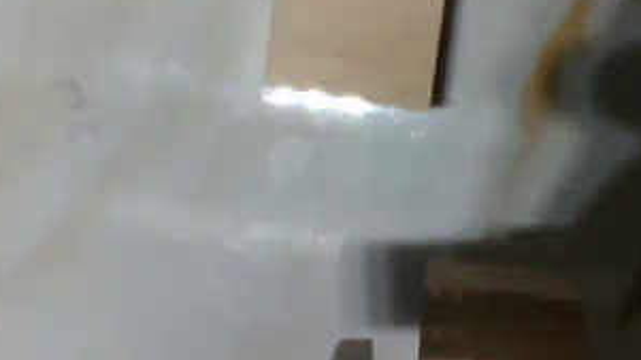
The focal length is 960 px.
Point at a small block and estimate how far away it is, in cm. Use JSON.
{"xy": [358, 11], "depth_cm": 28.2}
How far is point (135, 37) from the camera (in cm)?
33.2
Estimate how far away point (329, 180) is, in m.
0.332
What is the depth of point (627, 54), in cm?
32.9
